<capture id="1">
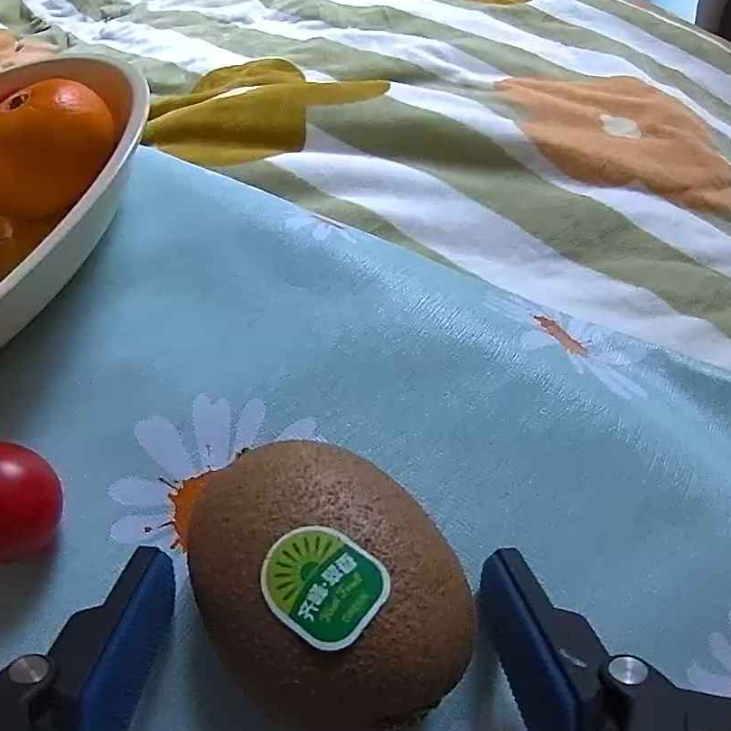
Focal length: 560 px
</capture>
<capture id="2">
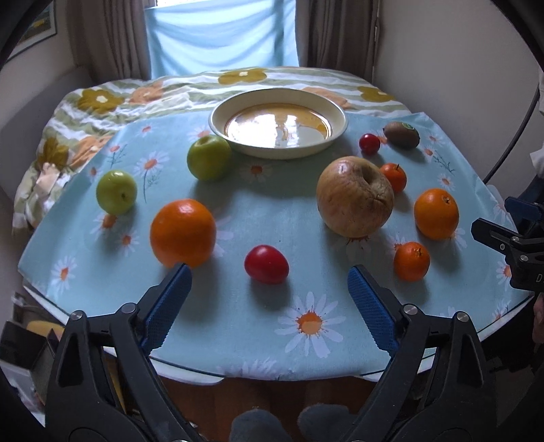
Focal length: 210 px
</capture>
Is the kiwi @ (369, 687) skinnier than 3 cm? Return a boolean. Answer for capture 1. false
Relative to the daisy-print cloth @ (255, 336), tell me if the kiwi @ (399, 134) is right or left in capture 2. right
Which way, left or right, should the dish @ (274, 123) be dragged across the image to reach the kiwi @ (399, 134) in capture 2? right
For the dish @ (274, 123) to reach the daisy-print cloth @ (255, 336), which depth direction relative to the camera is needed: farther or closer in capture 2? closer
